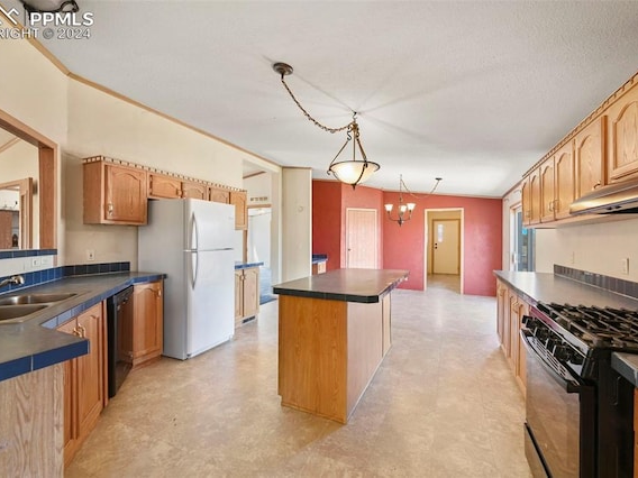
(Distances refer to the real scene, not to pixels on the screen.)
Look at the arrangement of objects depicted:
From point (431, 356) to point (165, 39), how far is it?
144 inches

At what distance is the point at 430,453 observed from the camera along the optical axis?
74.3 inches

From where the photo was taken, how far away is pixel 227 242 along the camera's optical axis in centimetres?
363

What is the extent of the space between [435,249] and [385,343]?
8215mm

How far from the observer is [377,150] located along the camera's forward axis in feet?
14.3

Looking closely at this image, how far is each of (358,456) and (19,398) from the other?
1.64m

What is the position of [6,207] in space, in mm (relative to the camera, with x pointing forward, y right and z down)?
(2732, -2741, -280)

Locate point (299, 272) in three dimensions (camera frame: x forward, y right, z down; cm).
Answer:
(602, -38, 63)

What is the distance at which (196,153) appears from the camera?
406cm

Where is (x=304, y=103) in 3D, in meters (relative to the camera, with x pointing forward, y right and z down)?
(2.94, -0.13, -1.25)

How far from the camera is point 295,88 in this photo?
2643 millimetres

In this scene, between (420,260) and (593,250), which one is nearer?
(593,250)

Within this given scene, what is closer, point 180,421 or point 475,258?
point 180,421

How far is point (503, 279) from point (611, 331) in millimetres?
1809

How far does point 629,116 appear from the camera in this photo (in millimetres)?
1700

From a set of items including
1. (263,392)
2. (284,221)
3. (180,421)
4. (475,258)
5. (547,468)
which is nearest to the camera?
(547,468)

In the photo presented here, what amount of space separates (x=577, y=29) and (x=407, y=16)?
0.96m

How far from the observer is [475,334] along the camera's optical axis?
13.9 ft

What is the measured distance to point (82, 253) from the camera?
291cm

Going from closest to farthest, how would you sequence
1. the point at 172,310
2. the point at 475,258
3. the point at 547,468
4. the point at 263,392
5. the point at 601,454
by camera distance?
the point at 601,454, the point at 547,468, the point at 263,392, the point at 172,310, the point at 475,258

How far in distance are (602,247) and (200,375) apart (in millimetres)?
3502

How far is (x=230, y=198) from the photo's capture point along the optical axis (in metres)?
4.41

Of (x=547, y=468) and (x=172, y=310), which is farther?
(x=172, y=310)
